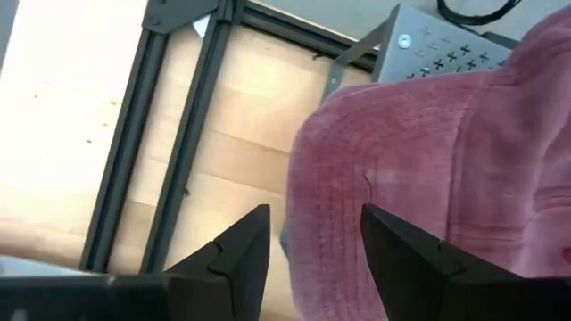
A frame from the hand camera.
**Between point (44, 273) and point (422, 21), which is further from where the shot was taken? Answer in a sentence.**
Of point (422, 21) and point (44, 273), the one farther from the camera is point (44, 273).

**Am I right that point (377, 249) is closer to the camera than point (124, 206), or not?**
yes

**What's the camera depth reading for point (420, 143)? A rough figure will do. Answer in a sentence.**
Point (420, 143) sits 0.13 m from the camera.

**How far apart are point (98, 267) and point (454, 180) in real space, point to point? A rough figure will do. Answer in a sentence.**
The Euclidean distance from point (98, 267) to point (454, 180) measures 0.31 m.

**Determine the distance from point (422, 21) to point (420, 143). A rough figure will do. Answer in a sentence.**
The direct distance between point (422, 21) and point (420, 143) works out to 0.10 m.

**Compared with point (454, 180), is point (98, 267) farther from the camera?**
yes

